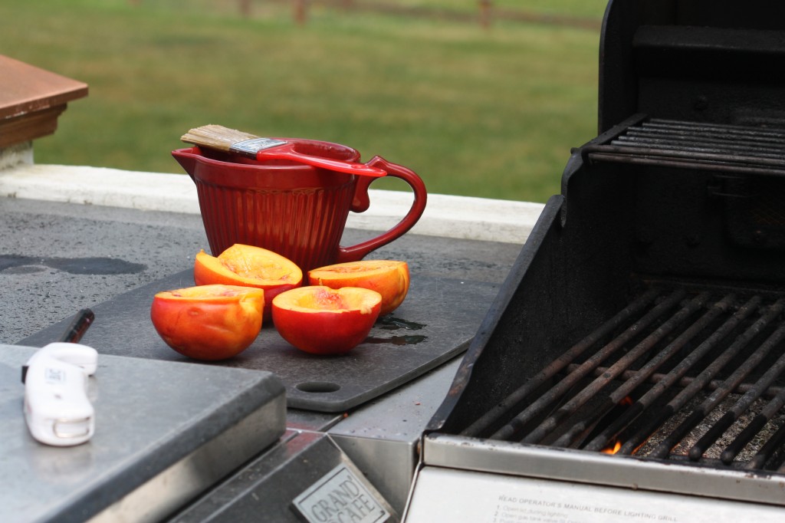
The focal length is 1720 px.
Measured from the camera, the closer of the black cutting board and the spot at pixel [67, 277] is the black cutting board.
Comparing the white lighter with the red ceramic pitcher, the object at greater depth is the red ceramic pitcher.
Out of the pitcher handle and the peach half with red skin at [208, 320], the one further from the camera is the pitcher handle.
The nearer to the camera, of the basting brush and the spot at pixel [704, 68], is the basting brush.
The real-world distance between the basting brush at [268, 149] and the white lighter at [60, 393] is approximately 1 foot.
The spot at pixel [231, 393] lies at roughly 3 feet from the camera.
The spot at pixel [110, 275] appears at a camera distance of 4 feet.
